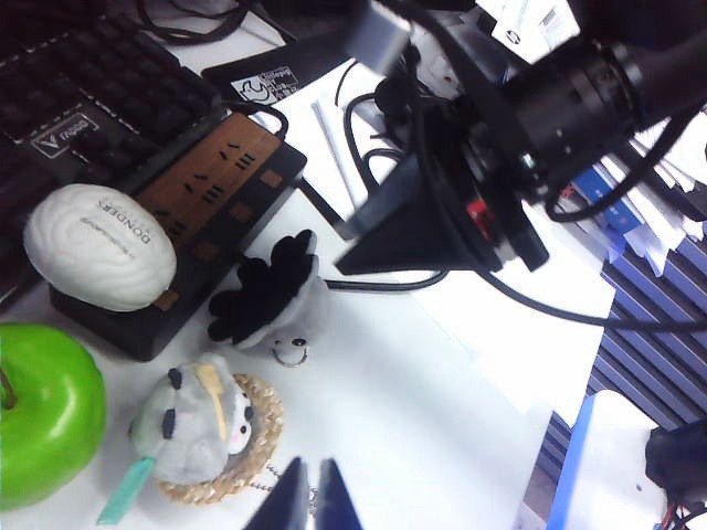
> Could you work out how far sideways the hand has to go to line up with the small plush octopus located at x=276, y=315?
1. left: 4.3 cm
2. right: 4.3 cm
1.
> Give the along-axis distance from the fingertip plane to the small plush octopus located at x=276, y=315.
1. 17.6 cm
2. 27.7 cm
1.
